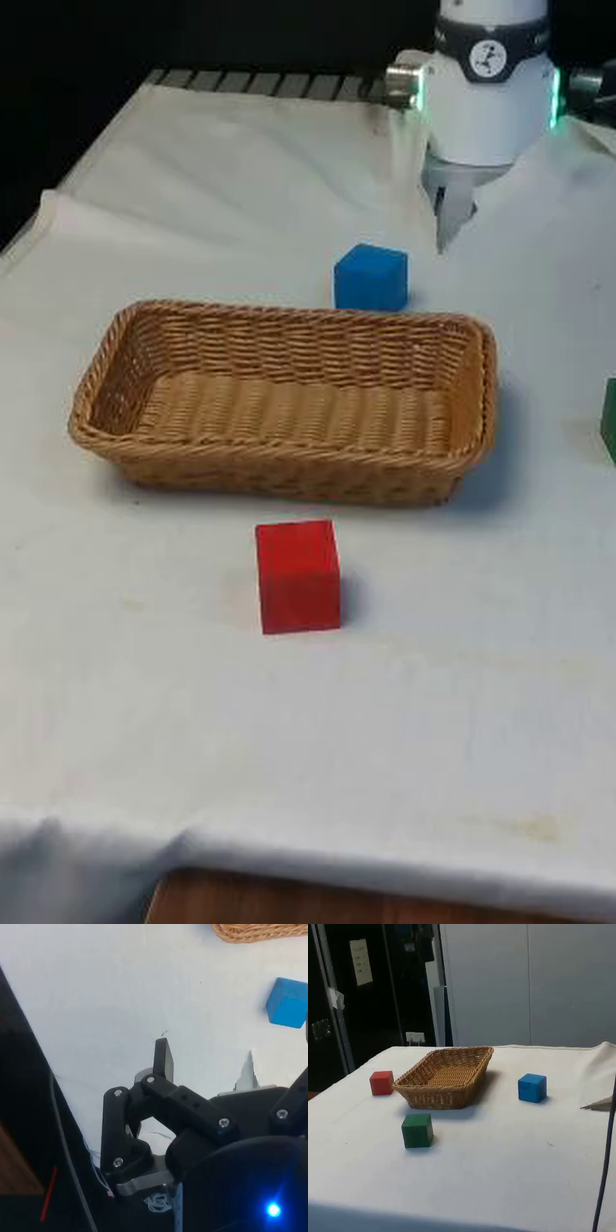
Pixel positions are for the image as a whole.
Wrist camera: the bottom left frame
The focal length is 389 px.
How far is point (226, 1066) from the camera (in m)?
0.714
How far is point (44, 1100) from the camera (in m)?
1.382
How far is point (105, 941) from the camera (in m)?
0.547
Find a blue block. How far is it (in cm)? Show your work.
Position in the image: (289, 1002)
Endpoints: (285, 1026), (295, 979)
Size in pixels = √((295 − 285)² + (1026 − 979)²) = 48 px
Real size ≈ 6.9 cm
Depth = focal length × real size / size in pixels = 389 × 6.9 / 48 = 55.9 cm
